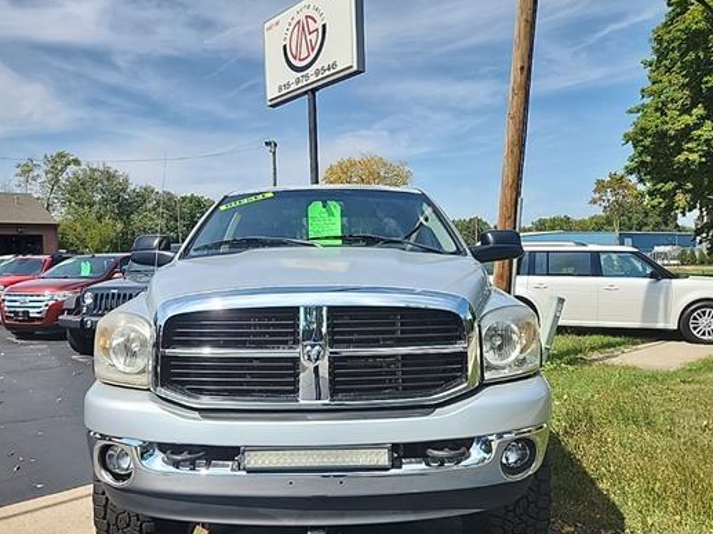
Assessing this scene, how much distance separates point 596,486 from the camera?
386cm

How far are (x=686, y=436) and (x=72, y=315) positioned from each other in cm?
800

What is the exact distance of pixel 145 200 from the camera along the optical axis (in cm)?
7942

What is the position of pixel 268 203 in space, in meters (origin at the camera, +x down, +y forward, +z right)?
(-0.41, 4.13, -0.57)

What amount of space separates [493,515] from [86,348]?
7.56 m

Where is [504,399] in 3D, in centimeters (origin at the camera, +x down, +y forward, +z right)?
(51, 243, 56)

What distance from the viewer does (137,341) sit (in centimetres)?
256

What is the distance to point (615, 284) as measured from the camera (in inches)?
420

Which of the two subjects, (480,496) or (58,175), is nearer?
(480,496)

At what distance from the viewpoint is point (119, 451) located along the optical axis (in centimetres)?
243

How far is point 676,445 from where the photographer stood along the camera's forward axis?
4494 millimetres

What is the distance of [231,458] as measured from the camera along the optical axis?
7.58 ft

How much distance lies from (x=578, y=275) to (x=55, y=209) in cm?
7491

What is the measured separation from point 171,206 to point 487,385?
222 ft

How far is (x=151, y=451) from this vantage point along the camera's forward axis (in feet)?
7.75

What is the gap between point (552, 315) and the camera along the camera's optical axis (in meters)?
6.52

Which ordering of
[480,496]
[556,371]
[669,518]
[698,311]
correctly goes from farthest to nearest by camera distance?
[698,311] > [556,371] > [669,518] > [480,496]

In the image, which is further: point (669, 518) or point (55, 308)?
point (55, 308)

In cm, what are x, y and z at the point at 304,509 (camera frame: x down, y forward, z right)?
(88, 227, -19)

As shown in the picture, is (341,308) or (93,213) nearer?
(341,308)

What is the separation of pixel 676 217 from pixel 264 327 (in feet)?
80.6

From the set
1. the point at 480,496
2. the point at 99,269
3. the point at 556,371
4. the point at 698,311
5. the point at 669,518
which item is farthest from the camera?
the point at 99,269

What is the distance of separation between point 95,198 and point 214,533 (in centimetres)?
7865
